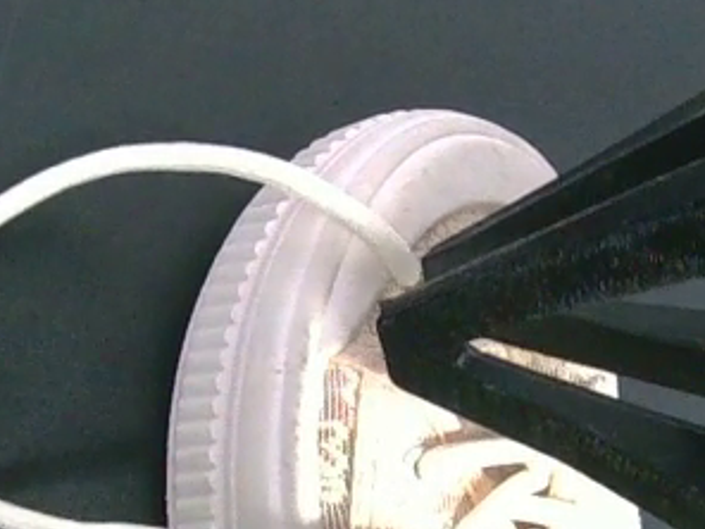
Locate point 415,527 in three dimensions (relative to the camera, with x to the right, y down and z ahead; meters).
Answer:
(0.012, 0.048, 0.170)

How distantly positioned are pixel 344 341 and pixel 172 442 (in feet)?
0.147

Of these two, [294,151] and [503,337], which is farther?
[294,151]

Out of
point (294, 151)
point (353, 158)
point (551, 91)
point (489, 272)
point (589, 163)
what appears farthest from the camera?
point (551, 91)

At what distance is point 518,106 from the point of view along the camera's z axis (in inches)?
11.83

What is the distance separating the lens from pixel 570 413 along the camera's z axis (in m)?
0.147

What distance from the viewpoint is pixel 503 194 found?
0.209 meters

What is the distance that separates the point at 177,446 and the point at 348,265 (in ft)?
0.171

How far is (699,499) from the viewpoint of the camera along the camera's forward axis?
13.3cm

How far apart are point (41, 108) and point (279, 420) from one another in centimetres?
9.1

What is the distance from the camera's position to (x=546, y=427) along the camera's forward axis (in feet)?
0.488

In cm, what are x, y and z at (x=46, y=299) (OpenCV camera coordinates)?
(-6.5, 0.7, 19.2)

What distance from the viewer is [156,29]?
23.1cm

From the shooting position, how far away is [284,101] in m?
0.247

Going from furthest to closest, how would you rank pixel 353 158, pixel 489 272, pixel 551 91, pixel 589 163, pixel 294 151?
pixel 551 91 > pixel 294 151 > pixel 353 158 > pixel 589 163 > pixel 489 272

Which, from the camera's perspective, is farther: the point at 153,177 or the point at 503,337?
the point at 153,177

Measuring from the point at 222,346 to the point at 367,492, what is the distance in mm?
44

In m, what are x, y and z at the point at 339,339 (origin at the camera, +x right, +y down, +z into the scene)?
(-0.003, 0.014, 0.178)

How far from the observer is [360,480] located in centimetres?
16.8

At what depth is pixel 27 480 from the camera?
17.8cm

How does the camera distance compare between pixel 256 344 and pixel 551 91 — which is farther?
pixel 551 91

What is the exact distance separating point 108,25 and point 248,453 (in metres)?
0.112

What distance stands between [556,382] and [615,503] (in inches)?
2.23
